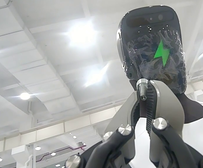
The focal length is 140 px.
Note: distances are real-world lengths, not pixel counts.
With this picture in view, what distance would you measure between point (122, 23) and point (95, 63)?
11.402 ft

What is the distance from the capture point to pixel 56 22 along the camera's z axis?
10.019 feet

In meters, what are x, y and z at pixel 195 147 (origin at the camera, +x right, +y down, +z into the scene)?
(0.144, 0.098, 0.185)

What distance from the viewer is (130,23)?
30.0 cm

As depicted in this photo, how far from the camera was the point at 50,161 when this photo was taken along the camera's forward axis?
19.428 ft

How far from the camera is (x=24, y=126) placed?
190.16 inches

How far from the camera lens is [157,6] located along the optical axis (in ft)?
1.00

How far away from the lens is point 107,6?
9.317ft

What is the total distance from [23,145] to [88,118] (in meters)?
2.04

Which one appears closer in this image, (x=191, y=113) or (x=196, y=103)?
(x=191, y=113)

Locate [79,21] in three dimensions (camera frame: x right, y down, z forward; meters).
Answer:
(-0.417, -1.243, 3.023)

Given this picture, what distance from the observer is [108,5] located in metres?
2.82

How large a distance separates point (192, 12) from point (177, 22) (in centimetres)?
359.3

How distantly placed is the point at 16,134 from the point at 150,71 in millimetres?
5561

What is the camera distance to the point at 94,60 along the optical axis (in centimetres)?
369.4

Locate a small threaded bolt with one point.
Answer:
(141, 88)

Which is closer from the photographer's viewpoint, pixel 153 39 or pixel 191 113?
pixel 191 113
